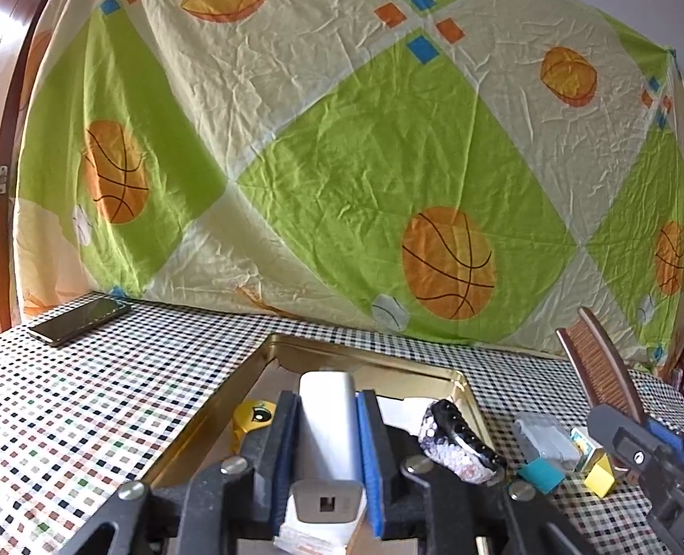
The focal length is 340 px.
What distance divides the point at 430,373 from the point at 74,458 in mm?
321

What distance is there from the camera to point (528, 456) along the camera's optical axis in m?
0.248

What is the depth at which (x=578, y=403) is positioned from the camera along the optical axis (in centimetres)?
37.3

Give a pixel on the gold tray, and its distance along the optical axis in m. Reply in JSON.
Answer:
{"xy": [204, 435], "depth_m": 0.195}

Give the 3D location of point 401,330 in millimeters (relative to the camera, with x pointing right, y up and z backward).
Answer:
(92, -82, -515)

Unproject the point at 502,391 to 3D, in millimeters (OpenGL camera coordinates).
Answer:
(209, -142, -386)

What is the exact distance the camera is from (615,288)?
0.482m

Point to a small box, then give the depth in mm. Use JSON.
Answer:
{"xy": [318, 543], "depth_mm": 129}

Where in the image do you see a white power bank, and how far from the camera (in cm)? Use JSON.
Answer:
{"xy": [327, 438], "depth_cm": 9.8}

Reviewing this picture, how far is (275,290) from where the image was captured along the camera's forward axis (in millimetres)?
492

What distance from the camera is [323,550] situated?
0.129m

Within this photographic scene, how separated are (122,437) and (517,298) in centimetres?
53.4

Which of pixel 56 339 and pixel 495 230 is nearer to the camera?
pixel 56 339

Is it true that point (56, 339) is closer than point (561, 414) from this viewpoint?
Yes

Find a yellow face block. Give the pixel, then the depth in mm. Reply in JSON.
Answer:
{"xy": [254, 416], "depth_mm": 213}

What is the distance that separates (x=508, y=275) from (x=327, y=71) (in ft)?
1.280

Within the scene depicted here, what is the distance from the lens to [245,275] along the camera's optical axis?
18.90 inches

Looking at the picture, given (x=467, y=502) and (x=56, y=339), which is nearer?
(x=467, y=502)

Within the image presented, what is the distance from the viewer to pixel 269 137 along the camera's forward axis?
1.374ft

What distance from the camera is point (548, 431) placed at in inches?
10.63

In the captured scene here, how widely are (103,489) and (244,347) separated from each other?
26.0 centimetres
